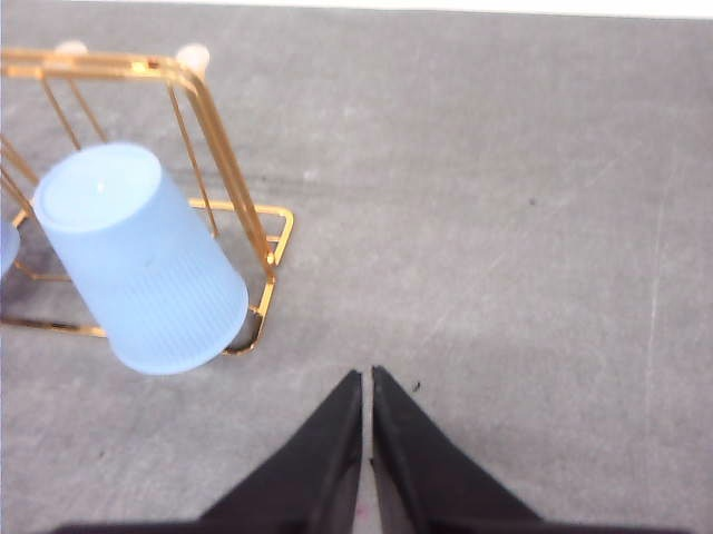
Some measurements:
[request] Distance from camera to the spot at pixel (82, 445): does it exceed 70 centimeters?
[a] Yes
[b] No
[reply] [b] No
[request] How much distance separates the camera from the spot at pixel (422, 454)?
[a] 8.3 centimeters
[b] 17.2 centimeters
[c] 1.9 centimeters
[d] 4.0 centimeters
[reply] [a] 8.3 centimeters
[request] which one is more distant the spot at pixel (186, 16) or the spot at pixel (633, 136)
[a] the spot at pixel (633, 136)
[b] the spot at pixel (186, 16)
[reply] [b] the spot at pixel (186, 16)
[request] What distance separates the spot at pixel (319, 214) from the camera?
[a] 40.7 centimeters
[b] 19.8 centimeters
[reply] [a] 40.7 centimeters
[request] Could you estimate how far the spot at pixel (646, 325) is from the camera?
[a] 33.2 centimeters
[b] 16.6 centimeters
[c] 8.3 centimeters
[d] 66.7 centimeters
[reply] [a] 33.2 centimeters
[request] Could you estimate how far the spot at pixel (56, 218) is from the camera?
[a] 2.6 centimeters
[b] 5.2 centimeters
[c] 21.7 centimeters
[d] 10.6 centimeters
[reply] [c] 21.7 centimeters
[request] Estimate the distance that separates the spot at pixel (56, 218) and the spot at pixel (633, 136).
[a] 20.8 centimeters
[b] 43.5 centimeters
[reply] [b] 43.5 centimeters
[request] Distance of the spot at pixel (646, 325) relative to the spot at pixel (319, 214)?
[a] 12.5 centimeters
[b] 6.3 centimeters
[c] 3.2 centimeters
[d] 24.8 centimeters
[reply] [d] 24.8 centimeters
